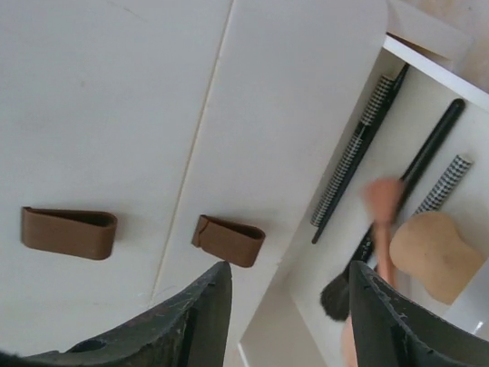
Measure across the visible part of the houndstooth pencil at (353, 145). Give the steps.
Physical span: about 12.7 cm
Edges: (313, 225), (388, 77)
Apparent span = sqrt((388 - 313)^2 + (225 - 77)^2) = 166 px
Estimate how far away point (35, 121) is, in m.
0.14
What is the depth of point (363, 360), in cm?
12.1
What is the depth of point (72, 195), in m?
0.17
